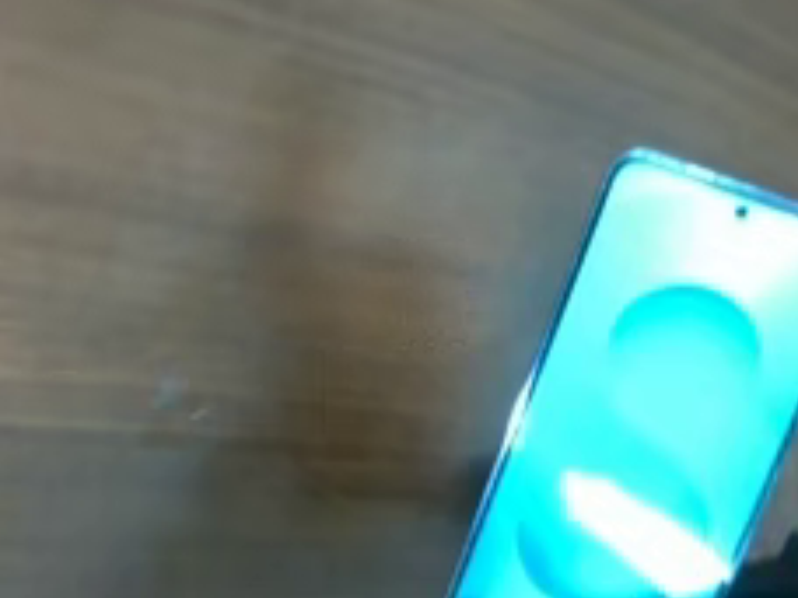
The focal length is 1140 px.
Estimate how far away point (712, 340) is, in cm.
28.3
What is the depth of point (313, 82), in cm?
30.6
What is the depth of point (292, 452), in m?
0.313
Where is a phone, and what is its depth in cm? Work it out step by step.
Pixel: (715, 281)
Edges: (524, 393), (767, 491)
Size in the image = √((767 − 524)² + (491 − 393)²) = 262 px
Actual size ≈ 6.8 cm
Distance from the camera = focal length × actual size ÷ size in the image = 1140 × 6.8 ÷ 262 = 29.6 cm
